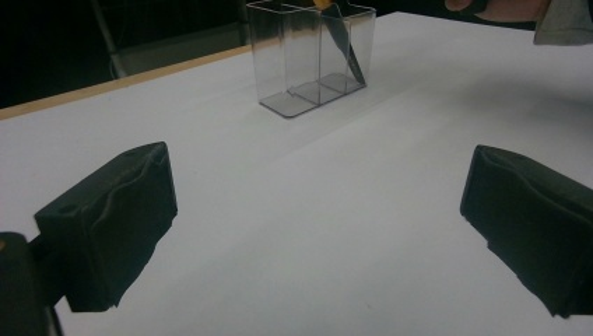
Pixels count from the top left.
Who is nearer to the camera, the spot at (x=550, y=300) or the spot at (x=32, y=158)?
the spot at (x=550, y=300)
Pick the nearer of the spot at (x=376, y=221) and the spot at (x=476, y=185).
the spot at (x=476, y=185)
delta depth the spot at (x=262, y=70) vs the spot at (x=425, y=314) (cm)? Roughly is fine.
~17 centimetres
Work out how far the spot at (x=272, y=317) is from the camera's viewpoint. Report lengths in cm. Roughly is fine.
~15 centimetres
need distance the spot at (x=32, y=158) to the spot at (x=262, y=70)
Report lengths in cm. Roughly is fine.
~23 centimetres
